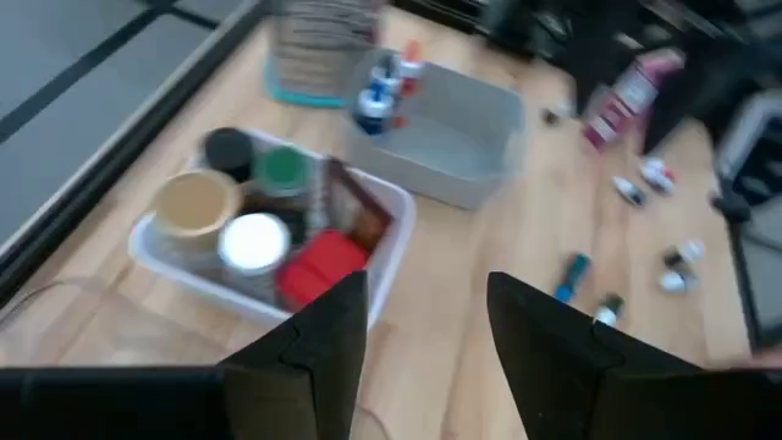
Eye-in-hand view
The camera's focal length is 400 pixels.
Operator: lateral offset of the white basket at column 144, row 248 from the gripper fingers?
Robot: That's 0.196 m to the left.
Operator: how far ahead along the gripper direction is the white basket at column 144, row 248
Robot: Around 0.170 m forward.
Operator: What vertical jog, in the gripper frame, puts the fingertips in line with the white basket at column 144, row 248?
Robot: Move 0.062 m down.
